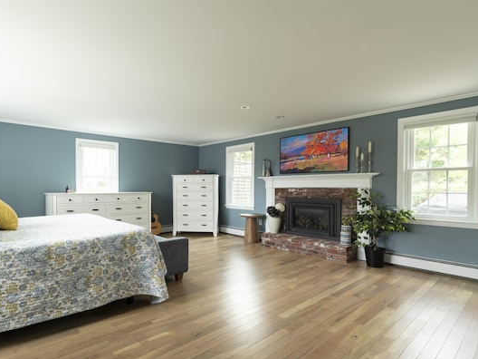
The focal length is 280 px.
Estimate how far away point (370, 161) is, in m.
4.211
